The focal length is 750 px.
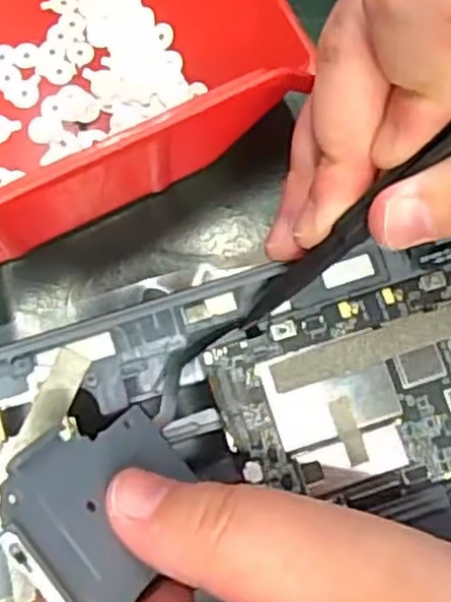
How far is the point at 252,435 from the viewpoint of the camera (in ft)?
0.595

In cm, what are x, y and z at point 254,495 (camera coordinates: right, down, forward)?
(0.5, 3.4, 14.2)

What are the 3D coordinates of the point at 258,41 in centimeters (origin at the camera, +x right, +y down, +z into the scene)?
(1.0, -7.7, 21.2)

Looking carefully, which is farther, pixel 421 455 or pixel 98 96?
pixel 98 96

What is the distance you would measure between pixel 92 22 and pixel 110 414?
0.438 feet

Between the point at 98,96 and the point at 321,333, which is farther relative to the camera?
the point at 98,96

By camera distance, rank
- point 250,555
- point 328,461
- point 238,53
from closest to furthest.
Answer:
point 250,555 < point 328,461 < point 238,53

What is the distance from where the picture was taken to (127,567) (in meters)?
0.146

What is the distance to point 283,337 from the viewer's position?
18.3 cm

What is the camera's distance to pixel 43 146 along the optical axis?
0.752 ft

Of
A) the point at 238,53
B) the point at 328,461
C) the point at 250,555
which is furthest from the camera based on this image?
the point at 238,53

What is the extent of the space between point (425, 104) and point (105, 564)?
106mm

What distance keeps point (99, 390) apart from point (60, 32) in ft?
0.408

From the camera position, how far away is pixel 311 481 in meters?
0.180

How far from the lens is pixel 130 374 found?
0.595 ft

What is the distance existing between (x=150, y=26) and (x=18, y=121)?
54 millimetres

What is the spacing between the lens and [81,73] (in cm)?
23.4

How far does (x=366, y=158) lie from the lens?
0.160 m

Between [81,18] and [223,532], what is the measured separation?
0.174 meters

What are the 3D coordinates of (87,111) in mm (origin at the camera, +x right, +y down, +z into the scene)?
(-44, -61, 232)

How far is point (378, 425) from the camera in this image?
181 mm

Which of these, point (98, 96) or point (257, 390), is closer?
point (257, 390)

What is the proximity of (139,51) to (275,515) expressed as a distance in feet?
0.523
